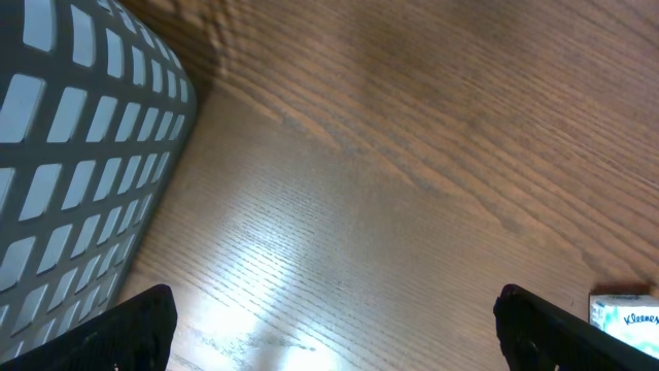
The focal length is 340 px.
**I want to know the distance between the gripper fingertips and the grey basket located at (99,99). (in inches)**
~5.6 in

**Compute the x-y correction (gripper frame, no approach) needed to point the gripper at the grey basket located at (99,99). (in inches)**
4.2 in left and 1.6 in up

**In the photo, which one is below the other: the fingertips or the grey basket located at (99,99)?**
the fingertips

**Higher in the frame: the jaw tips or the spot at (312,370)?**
the jaw tips

